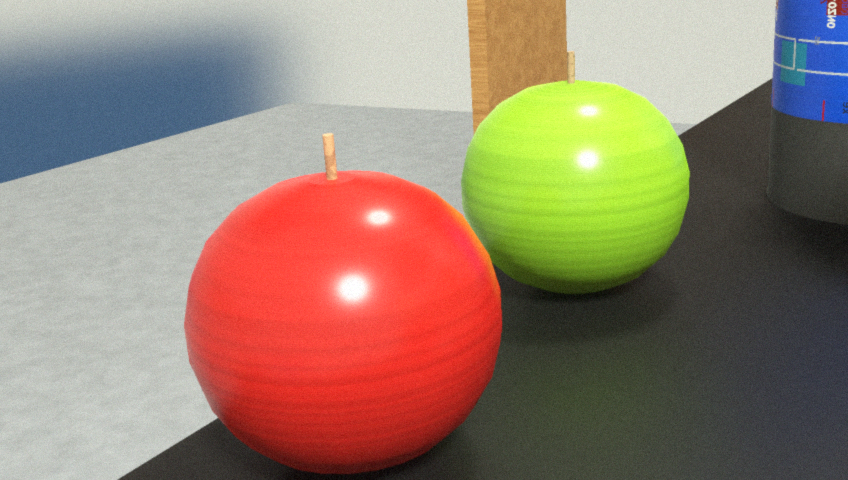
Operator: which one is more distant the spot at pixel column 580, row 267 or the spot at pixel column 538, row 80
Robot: The spot at pixel column 538, row 80
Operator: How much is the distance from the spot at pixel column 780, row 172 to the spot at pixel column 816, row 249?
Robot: 0.06 meters
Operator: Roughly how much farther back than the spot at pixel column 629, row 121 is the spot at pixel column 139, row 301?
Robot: 2.63 meters
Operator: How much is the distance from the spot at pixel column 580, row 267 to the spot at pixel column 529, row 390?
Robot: 0.05 meters
